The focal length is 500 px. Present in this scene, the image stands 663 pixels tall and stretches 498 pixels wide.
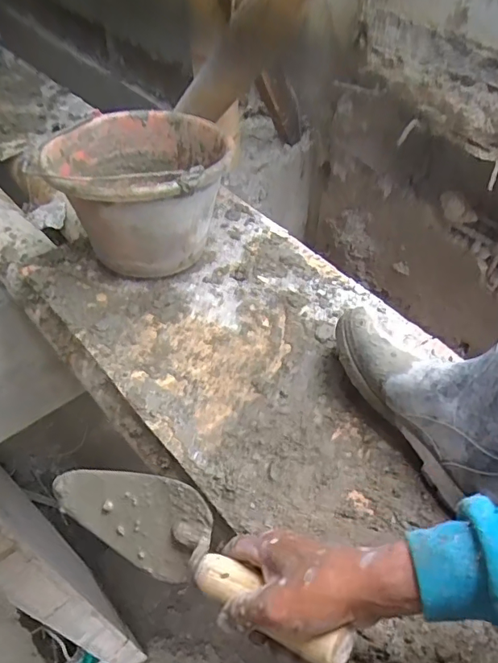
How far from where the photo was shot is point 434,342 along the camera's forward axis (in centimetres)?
65.4

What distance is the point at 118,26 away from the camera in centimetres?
141.1

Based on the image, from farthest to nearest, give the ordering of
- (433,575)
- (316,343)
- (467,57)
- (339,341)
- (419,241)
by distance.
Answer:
(419,241)
(467,57)
(316,343)
(339,341)
(433,575)

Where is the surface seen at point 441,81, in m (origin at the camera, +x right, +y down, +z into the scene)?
(0.325, -0.424, 0.843)

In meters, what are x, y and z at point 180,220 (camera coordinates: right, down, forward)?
(-0.087, -0.140, 0.626)

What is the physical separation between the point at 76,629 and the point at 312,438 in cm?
187.9

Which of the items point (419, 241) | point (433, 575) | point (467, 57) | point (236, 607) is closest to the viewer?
point (433, 575)

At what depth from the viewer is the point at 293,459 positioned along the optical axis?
21.34 inches

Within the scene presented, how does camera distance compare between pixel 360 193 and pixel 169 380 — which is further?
pixel 360 193

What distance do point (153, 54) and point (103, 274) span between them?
1.00 metres

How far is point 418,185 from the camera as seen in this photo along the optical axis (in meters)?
1.07

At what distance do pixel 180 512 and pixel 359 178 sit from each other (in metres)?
0.95

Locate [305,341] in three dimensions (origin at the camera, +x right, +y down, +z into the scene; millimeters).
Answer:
(73, 13, 652)

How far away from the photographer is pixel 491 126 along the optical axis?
2.696 ft

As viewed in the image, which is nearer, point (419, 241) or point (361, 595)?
point (361, 595)

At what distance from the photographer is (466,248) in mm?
1032

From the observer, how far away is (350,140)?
1103 millimetres

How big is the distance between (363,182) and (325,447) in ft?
2.67

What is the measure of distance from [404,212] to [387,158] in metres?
0.12

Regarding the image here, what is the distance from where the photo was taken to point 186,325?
668 mm

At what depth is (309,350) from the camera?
0.64 metres

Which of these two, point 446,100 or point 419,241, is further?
point 419,241

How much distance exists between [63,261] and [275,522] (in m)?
0.47
